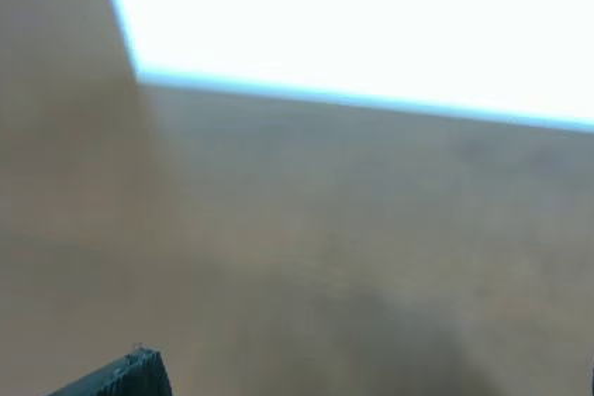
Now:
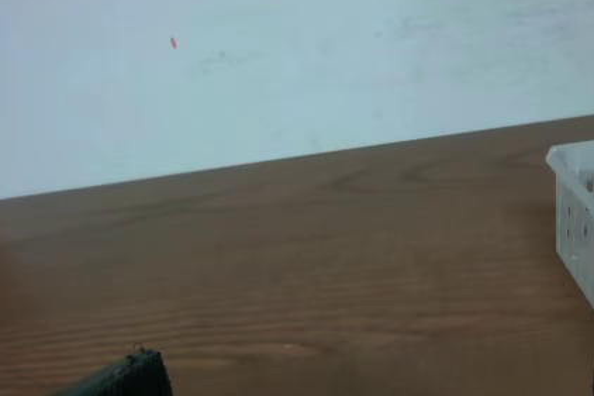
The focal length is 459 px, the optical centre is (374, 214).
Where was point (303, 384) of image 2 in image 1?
[410, 333]
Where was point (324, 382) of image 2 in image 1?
[428, 337]
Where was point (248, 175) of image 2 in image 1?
[380, 118]
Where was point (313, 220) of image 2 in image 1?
[436, 181]
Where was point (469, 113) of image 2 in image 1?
out of view
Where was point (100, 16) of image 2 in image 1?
out of view
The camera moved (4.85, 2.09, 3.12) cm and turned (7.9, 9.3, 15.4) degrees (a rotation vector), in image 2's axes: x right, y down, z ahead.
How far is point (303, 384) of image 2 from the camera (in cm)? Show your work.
In image 1: (410, 333)
Lens distortion: small
Corrected for the turn = (410, 333) rotated by (-7.9, -9.3, -15.4) degrees = (376, 397)
Shift in x = 376 − 303 = 73 px
Pixels from centre = 376 − 374 = 2 px
Depth = (focal length × move right − pixels from centre × move ahead) / shift = (459 × 4.85 − 2 × 3.12) / 73 = (2226.15 − 6.24) / 73 = 2219.91 / 73 = 30.4 cm
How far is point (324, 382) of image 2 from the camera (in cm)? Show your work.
In image 1: (428, 337)
Lens distortion: small
Corrected for the turn = (428, 337) rotated by (-7.9, -9.3, -15.4) degrees = (395, 396)
Shift in x = 395 − 324 = 71 px
Pixels from centre = 395 − 374 = 21 px
Depth = (focal length × move right − pixels from centre × move ahead) / shift = (459 × 4.85 − 21 × 3.12) / 71 = (2226.15 − 65.52) / 71 = 2160.63 / 71 = 30.4 cm
